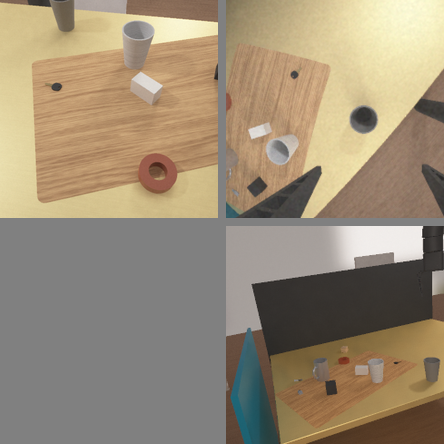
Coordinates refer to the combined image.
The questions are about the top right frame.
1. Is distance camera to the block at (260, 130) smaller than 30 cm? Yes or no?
No
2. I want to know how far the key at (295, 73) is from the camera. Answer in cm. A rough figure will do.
It's 52 cm away.
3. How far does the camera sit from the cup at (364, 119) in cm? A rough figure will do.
Approximately 50 cm.
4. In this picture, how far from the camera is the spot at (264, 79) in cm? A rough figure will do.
54 cm.
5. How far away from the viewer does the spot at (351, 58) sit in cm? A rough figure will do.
The depth is 49 cm.
